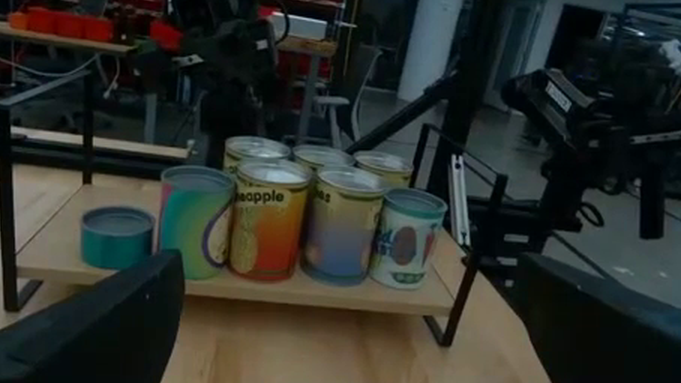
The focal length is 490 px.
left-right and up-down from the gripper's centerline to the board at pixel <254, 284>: 6.6 cm left, 17.1 cm down
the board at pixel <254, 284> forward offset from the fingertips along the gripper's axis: 28.6 cm
